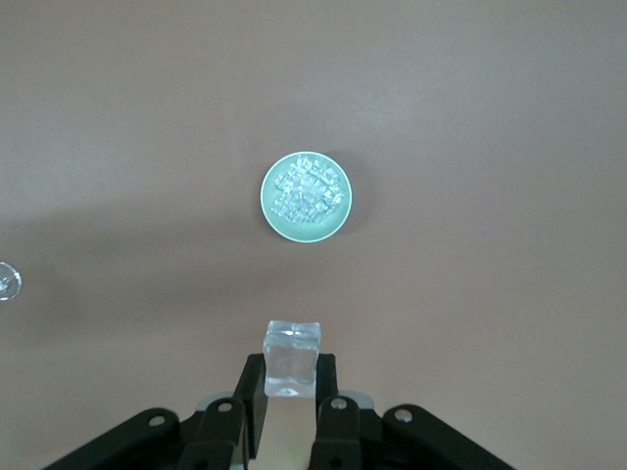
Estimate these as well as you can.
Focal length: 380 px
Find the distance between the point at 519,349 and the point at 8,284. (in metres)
roughly 0.902 metres
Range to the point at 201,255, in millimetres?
roughly 637 millimetres
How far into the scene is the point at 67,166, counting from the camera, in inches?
roughly 24.1 inches
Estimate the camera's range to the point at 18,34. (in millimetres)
roughly 570 millimetres
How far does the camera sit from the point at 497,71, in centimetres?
roughly 55.8 centimetres
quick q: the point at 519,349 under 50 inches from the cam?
yes
